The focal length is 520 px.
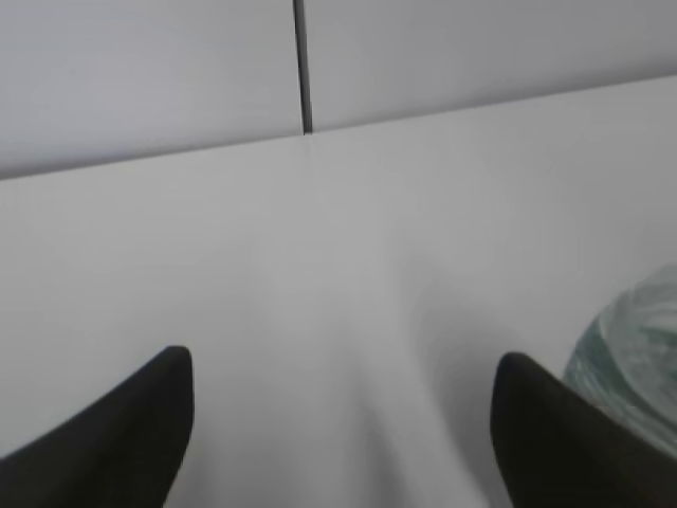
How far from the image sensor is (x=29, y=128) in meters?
0.41

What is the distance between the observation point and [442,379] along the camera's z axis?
0.27 m

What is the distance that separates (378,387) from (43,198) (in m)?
0.28

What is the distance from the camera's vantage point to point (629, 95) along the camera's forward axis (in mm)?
529

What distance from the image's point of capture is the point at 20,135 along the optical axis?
0.41 metres

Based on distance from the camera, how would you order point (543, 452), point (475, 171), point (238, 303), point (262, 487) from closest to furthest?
point (543, 452)
point (262, 487)
point (238, 303)
point (475, 171)

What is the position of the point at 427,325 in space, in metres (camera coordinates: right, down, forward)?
(0.050, 0.050, 0.299)

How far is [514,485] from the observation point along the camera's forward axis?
0.11 metres

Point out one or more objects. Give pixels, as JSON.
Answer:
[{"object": "bottle", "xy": [634, 355]}]

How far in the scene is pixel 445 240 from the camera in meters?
0.35

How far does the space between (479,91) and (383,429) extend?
0.40m

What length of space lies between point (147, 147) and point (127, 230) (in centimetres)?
12.4

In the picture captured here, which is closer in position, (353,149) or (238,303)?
(238,303)

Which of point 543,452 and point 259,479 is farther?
point 259,479

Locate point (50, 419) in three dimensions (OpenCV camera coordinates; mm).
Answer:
(-139, 86, 249)

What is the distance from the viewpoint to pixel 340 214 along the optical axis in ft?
1.23

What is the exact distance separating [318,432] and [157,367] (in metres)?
0.16

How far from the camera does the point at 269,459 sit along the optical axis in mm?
238
